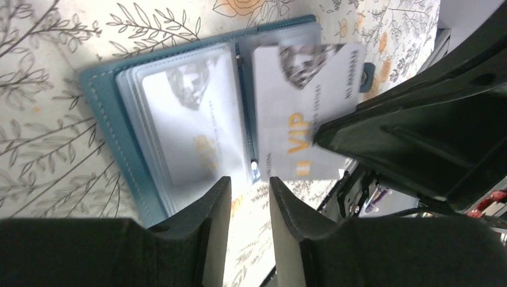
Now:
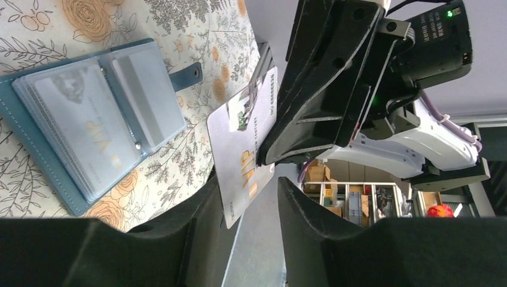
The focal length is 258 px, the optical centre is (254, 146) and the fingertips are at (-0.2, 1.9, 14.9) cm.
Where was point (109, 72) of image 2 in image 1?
[245, 64]
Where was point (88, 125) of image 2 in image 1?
[199, 141]
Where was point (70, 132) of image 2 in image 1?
[174, 150]
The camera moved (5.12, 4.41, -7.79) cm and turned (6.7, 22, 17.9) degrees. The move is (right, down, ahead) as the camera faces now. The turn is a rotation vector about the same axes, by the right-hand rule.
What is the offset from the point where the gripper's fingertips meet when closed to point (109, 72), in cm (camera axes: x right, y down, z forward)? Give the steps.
Match in image 1: (245, 64)
Lens distortion: small
Without the rotation = (245, 64) rotated by (-6.7, -22, -17.9) degrees = (119, 112)
Parallax in y = 112 - 72 = 40 px
Pixels from centre = 112 - 146 = -34 px
Depth = (focal length * move down - pixels from centre * move ahead) / parallax = (258 * 4.41 - (-34) * (-7.79)) / 40 = (1137.78 - 264.86) / 40 = 872.92 / 40 = 21.8 cm
Right of the camera ~ -12.4 cm
Down from the camera ~ -6.3 cm
Offset = (right, down, depth) - fingertips = (-12.4, -6.3, 21.8) - (-0.2, 1.9, 14.9) = (-12.2, -8.2, 6.9) cm
Between the fingers? no
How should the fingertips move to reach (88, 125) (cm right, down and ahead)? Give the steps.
Match in image 1: (199, 141)
Lens distortion: small
Without the rotation = (199, 141) rotated by (-6.7, -22, -17.9) degrees = (87, 211)
Parallax in y = 211 - 125 = 86 px
Pixels from centre = 211 - 146 = 65 px
Depth = (focal length * move down - pixels from centre * move ahead) / parallax = (258 * 4.41 - 65 * (-7.79)) / 86 = (1137.78 - (-506.35)) / 86 = 1644.13 / 86 = 19.1 cm
Right of the camera ~ -12.4 cm
Down from the camera ~ -1.5 cm
Offset = (right, down, depth) - fingertips = (-12.4, -1.5, 19.1) - (-0.2, 1.9, 14.9) = (-12.2, -3.4, 4.2) cm
Between the fingers? no
